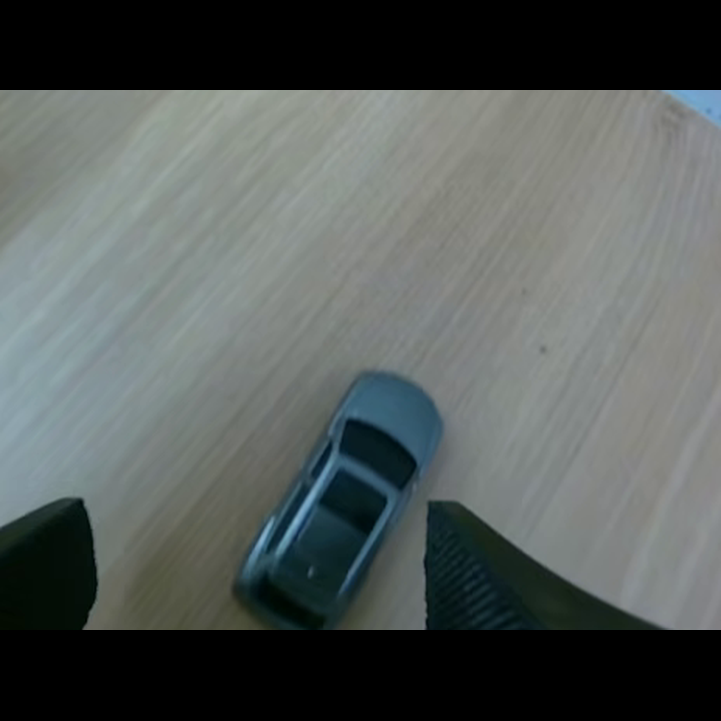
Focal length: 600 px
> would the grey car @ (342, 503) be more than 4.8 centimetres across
No.
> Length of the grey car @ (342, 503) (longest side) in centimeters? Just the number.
6.6
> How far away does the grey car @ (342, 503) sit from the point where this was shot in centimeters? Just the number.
13.4
